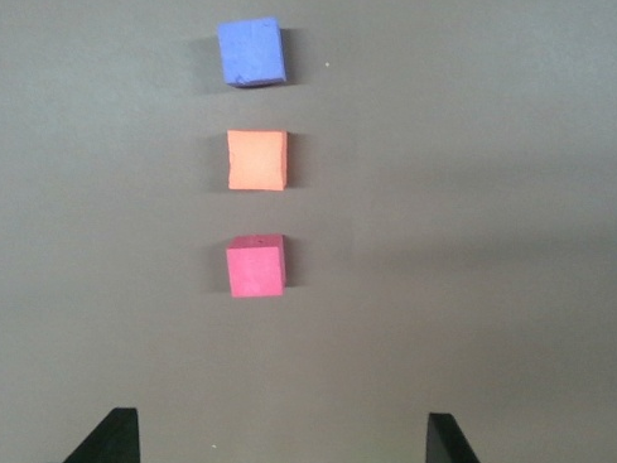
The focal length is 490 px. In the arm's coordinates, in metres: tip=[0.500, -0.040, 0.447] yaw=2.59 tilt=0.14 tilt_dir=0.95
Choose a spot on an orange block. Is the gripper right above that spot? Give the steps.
Orange block: at (256, 159)
Going straight down, the gripper lands at: (309, 222)
Error right in the picture ≈ -0.053 m
Error up in the picture ≈ 0.081 m
Picture right, in the arm's axes = (cos(yaw), sin(yaw)) = (cos(2.59), sin(2.59)) = (-0.852, 0.524)
Picture up, in the arm's axes = (-sin(yaw), cos(yaw)) = (-0.524, -0.852)
Move = error right · picture right + error up · picture up = -0.053 · (-0.852, 0.524) + 0.081 · (-0.524, -0.852) = (0.003, -0.097) m
Goal = tip + move = (0.500, -0.040) + (0.003, -0.097) = (0.503, -0.137) m
Distance to move = √(0.003² + (-0.097)²) = 0.097 m
Lined up (within 0.02 m)? 0.097 ≥ 0.02, so no
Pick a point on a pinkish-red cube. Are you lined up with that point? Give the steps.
Pinkish-red cube: at (256, 265)
Going straight down, the gripper lands at: (309, 222)
Error right in the picture ≈ -0.059 m
Error up in the picture ≈ -0.039 m
Picture right, in the arm's axes = (cos(yaw), sin(yaw)) = (cos(2.59), sin(2.59)) = (-0.852, 0.524)
Picture up, in the arm's axes = (-sin(yaw), cos(yaw)) = (-0.524, -0.852)
Move = error right · picture right + error up · picture up = -0.059 · (-0.852, 0.524) + (-0.039) · (-0.524, -0.852) = (0.071, 0.002) m
Goal = tip + move = (0.500, -0.040) + (0.071, 0.002) = (0.571, -0.038) m
Distance to move = √(0.071² + 0.002²) = 0.071 m
Lined up (within 0.02 m)? 0.071 ≥ 0.02, so no
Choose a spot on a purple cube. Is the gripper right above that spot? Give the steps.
Purple cube: at (251, 51)
Going straight down, the gripper lands at: (309, 222)
Error right in the picture ≈ -0.053 m
Error up in the picture ≈ 0.191 m
Picture right, in the arm's axes = (cos(yaw), sin(yaw)) = (cos(2.59), sin(2.59)) = (-0.852, 0.524)
Picture up, in the arm's axes = (-sin(yaw), cos(yaw)) = (-0.524, -0.852)
Move = error right · picture right + error up · picture up = -0.053 · (-0.852, 0.524) + 0.191 · (-0.524, -0.852) = (-0.055, -0.191) m
Goal = tip + move = (0.500, -0.040) + (-0.055, -0.191) = (0.445, -0.231) m
Distance to move = √((-0.055)² + (-0.191)²) = 0.199 m
Lined up (within 0.02 m)? 0.199 ≥ 0.02, so no
